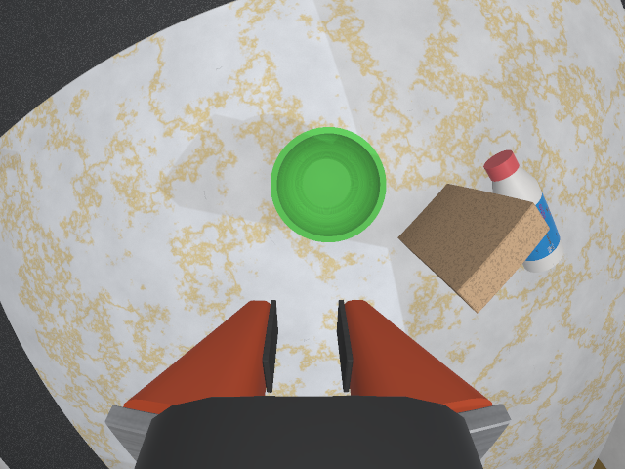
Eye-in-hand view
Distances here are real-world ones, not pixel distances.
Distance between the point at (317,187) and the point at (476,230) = 131 millimeters
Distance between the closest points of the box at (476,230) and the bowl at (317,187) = 35 millimeters
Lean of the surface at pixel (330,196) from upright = 90°
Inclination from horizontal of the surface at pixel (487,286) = 0°
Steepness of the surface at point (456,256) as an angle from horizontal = 90°
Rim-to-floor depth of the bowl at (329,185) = 27 millimeters
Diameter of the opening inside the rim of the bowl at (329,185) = 77 millimeters
